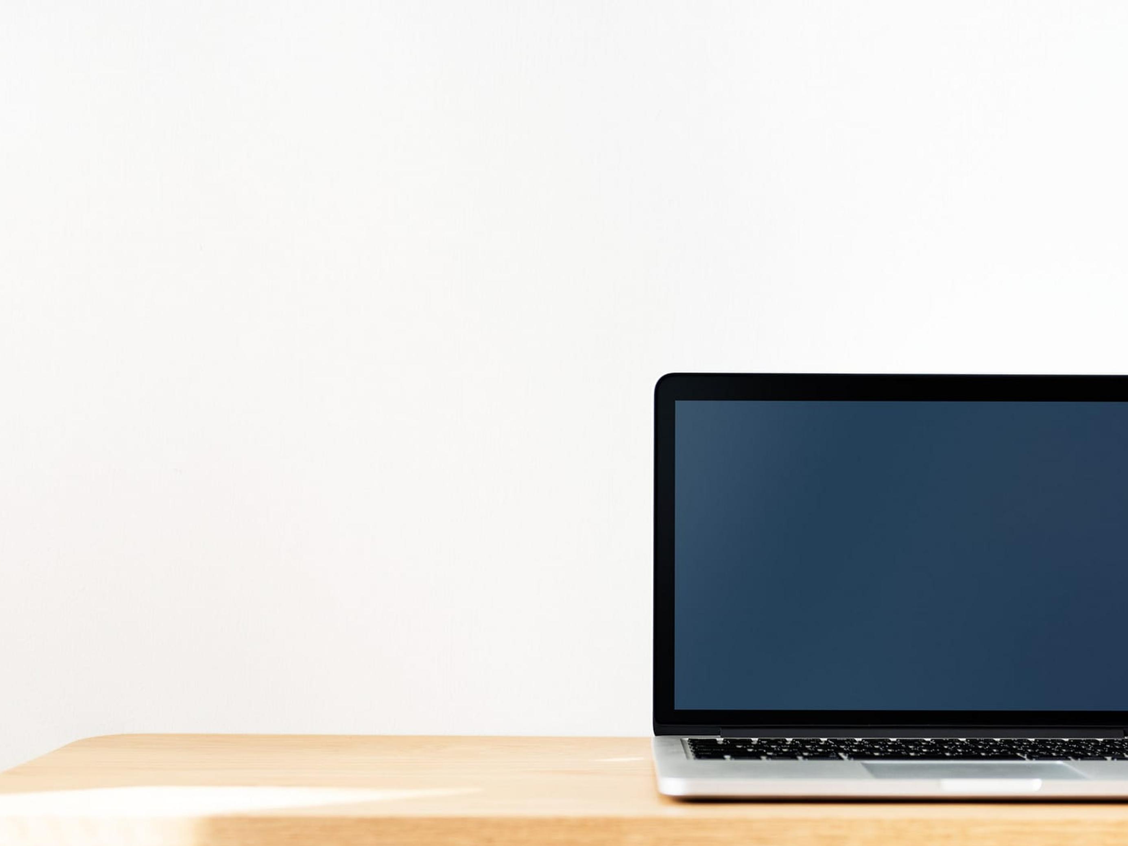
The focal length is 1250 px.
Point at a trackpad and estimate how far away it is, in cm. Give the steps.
Pixel: (975, 770)
Opposite edges: (861, 764), (1084, 776)
Apparent span = √((1084 - 861)² + (776 - 764)²) = 223 px
Real span ≈ 11.1 cm
Distance from the camera = focal length × real span / apparent span = 1250 × 11.1 / 223 = 62.2 cm
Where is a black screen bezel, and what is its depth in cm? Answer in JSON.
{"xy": [911, 392], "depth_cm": 71.7}
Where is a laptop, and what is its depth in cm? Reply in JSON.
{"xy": [925, 593], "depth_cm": 71.7}
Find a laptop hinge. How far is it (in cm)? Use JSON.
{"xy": [912, 730], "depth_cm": 71.0}
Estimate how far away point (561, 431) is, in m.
0.827
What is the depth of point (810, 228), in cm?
83.4
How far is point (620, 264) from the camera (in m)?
0.832
